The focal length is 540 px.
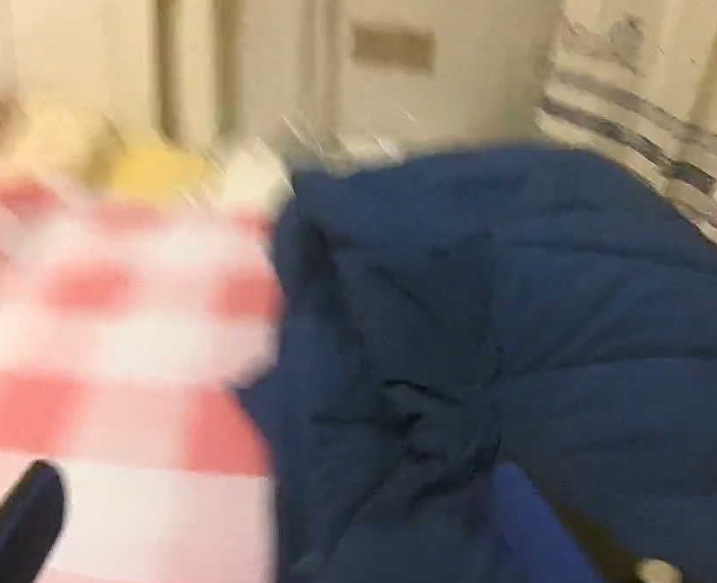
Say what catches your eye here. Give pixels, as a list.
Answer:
- blue puffer jacket [543,371]

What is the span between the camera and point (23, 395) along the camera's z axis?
230 mm

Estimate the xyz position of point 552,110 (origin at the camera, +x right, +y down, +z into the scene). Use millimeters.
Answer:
(354, -321, 878)

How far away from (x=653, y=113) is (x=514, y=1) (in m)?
0.438

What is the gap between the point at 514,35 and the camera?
1.041 m

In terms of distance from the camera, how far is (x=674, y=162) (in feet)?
2.245

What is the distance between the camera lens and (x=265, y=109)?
1.060 m

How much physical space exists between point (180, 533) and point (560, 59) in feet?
3.092

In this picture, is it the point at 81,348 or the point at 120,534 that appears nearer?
the point at 120,534

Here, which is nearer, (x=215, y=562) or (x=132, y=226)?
(x=215, y=562)

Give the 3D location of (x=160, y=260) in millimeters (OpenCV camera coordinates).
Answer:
(-135, -22, 350)

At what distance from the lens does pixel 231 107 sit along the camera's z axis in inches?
41.28

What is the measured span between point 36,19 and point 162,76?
30.0 cm

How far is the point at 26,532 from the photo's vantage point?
7.7cm

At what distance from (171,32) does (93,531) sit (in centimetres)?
99.7

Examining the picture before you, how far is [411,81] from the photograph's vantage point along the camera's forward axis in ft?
3.532

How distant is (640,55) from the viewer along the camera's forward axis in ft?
2.454

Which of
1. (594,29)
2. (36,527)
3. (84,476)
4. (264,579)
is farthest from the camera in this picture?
(594,29)
